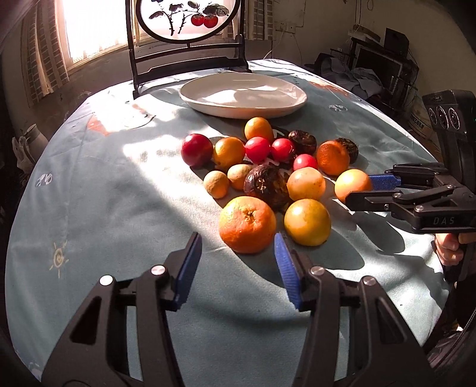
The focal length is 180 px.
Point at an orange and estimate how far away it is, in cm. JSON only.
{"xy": [247, 222], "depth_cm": 12.7}
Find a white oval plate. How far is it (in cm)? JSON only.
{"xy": [242, 96], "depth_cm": 35.7}
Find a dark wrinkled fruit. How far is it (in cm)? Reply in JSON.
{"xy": [265, 183], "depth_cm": 15.9}
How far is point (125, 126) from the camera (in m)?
0.280
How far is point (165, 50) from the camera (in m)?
0.798
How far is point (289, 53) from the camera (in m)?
1.066
